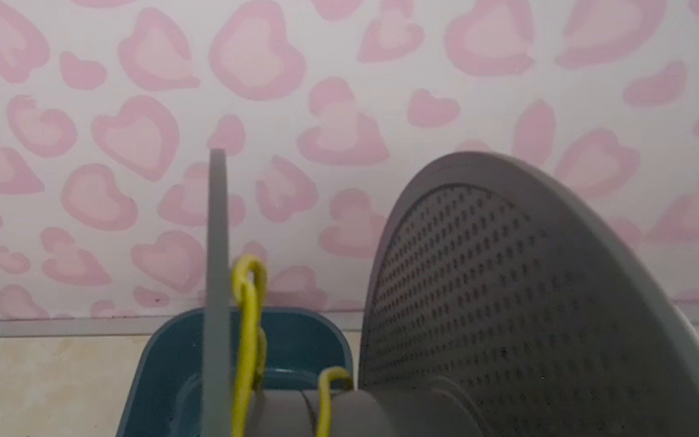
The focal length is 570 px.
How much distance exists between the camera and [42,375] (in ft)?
1.62

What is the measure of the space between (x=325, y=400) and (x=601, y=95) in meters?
0.38

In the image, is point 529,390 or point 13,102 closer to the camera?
point 529,390

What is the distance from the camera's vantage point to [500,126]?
0.46 metres

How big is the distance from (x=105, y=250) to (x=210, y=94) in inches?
7.72

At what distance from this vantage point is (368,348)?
0.670 ft

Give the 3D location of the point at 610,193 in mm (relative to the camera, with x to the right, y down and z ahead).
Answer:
(192, -20, 501)

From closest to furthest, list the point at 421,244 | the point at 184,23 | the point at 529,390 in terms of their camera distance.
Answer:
the point at 529,390
the point at 421,244
the point at 184,23

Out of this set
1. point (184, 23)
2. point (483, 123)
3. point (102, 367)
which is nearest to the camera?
point (184, 23)

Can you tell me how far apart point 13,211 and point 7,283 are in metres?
0.10

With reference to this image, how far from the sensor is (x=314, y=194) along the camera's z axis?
19.14 inches

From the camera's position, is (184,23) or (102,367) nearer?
(184,23)

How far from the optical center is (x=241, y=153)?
45.8 centimetres

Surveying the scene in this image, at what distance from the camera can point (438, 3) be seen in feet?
1.31

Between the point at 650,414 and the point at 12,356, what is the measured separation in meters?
0.57

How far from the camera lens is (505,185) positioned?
12.9 cm

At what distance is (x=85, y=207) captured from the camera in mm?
481

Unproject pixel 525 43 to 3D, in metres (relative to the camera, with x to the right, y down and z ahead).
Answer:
(0.113, -0.112, 0.421)

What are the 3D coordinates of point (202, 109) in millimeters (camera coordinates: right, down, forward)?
(-117, -80, 431)

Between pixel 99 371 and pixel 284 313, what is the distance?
194mm

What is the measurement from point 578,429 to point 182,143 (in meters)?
0.40

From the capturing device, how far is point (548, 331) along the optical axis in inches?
4.47

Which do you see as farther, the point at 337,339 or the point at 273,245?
the point at 273,245
